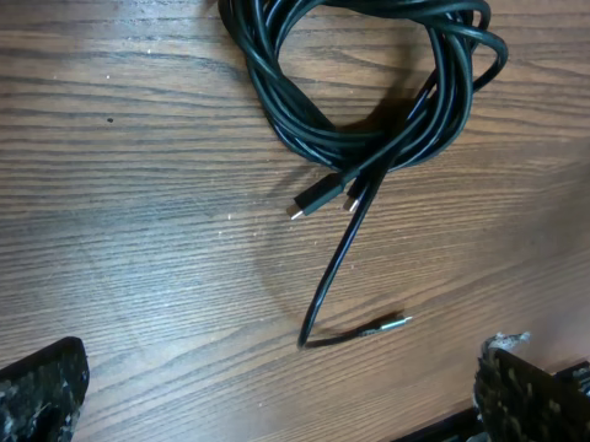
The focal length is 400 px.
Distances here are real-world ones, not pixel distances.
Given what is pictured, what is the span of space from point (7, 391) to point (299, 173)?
169mm

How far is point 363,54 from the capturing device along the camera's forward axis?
20.2 centimetres

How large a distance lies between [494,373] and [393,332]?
24.5 cm

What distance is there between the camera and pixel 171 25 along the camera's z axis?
0.16m

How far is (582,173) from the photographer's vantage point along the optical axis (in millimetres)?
332

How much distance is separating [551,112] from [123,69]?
27.8cm

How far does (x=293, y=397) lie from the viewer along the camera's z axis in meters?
0.31

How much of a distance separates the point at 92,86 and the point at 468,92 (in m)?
0.16

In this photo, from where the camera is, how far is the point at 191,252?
21.2 cm

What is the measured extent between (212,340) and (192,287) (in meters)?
0.04

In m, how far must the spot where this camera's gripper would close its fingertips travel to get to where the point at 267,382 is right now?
0.21

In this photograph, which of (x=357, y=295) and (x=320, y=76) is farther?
(x=357, y=295)

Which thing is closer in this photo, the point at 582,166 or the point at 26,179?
the point at 26,179

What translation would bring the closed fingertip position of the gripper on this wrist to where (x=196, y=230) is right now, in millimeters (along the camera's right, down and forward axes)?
(-49, -29, 112)

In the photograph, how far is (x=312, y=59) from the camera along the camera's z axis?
19.2 cm

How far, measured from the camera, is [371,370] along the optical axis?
33.7 centimetres

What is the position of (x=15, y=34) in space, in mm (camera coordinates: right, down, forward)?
(-101, -67, 141)

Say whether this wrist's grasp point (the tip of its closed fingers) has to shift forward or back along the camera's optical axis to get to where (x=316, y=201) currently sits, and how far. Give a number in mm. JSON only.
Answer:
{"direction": "forward", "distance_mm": 97}

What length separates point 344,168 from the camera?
0.658ft

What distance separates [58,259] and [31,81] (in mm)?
80

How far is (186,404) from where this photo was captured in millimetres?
263

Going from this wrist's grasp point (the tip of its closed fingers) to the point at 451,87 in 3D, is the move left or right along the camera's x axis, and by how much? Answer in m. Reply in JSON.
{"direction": "right", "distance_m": 0.076}

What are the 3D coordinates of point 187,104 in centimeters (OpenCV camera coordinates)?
(-4.8, -5.2, 17.7)

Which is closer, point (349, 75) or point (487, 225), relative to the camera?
point (349, 75)

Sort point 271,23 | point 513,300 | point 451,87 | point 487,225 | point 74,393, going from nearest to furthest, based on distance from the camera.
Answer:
point 74,393 → point 271,23 → point 451,87 → point 487,225 → point 513,300

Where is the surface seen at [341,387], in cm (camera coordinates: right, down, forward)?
(3.8, 13.8, 33.0)

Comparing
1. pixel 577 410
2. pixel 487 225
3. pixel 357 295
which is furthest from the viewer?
pixel 487 225
